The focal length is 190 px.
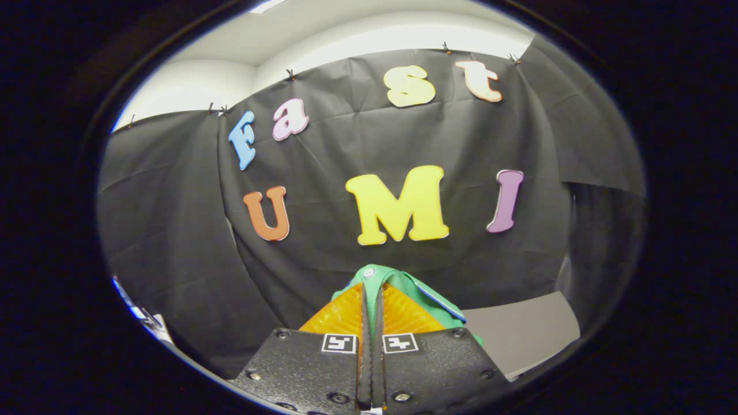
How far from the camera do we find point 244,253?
35.17 inches

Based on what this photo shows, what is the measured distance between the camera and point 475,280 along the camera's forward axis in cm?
68.4

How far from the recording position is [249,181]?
0.789 meters

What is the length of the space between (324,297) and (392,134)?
0.948m

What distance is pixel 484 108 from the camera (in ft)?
1.647

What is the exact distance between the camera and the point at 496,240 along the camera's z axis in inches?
24.63

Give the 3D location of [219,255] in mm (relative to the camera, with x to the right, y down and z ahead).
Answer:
(-857, 295, 720)

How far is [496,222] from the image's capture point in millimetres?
609

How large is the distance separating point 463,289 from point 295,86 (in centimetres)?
135.3

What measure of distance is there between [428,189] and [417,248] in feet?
0.867

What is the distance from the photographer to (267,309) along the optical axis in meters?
0.882

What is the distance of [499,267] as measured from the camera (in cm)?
64.5

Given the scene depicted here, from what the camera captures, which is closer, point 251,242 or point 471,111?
point 471,111

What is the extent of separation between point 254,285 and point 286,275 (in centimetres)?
29.7

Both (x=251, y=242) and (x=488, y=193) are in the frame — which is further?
(x=251, y=242)

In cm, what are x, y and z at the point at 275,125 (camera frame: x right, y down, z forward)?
(-45.7, -44.1, 68.5)

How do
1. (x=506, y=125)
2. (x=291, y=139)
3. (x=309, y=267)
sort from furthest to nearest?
(x=309, y=267)
(x=291, y=139)
(x=506, y=125)
